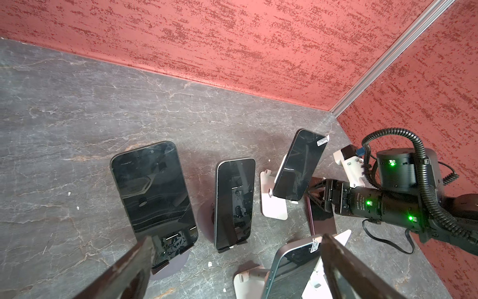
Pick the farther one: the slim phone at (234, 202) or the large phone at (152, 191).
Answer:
slim phone
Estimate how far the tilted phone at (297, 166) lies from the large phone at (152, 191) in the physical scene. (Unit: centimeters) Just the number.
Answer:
27.0
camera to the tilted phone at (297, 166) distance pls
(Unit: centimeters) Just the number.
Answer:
34.7
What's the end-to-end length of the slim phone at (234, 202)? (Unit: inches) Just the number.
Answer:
5.9
